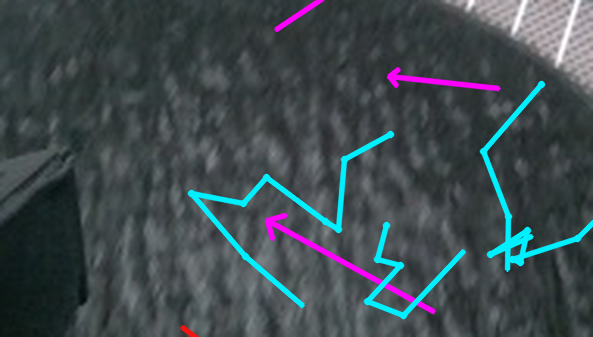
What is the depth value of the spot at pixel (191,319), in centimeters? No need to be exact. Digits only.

14

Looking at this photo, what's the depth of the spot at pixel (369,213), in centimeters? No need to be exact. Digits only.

14

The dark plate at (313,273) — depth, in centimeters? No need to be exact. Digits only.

14

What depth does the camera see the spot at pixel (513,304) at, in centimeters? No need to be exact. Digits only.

13

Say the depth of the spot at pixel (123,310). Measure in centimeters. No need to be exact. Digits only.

14

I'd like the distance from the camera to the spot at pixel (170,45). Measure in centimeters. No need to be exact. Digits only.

15

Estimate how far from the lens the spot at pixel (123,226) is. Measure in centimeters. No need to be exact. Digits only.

14

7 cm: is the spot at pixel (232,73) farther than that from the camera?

Yes.

